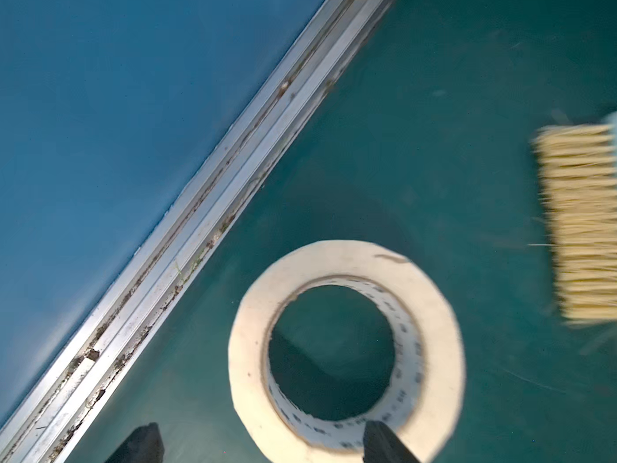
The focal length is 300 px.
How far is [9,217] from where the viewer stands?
0.11 metres

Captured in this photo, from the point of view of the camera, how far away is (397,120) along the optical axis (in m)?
0.21

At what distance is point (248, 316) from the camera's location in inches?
5.62

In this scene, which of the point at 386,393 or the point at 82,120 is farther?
the point at 386,393

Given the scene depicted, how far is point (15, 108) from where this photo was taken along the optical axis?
0.09 meters

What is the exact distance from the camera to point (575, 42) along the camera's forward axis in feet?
0.75

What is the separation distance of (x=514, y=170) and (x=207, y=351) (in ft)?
0.73

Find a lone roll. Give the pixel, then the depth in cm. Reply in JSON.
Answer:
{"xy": [434, 334], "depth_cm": 15.2}

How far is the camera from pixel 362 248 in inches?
6.06

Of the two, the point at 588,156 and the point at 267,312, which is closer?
the point at 267,312

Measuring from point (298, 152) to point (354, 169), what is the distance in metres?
0.04

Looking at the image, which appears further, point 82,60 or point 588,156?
point 588,156

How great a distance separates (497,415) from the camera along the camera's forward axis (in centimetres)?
18.4

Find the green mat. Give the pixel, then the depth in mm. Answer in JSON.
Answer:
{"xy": [487, 64], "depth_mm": 224}

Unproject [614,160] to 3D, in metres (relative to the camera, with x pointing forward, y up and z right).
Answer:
(0.206, 0.038, 0.177)

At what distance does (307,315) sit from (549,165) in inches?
6.72

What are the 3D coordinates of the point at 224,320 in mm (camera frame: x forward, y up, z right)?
(185, -55, -55)

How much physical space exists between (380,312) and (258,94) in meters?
0.17

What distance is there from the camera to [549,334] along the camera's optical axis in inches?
7.61
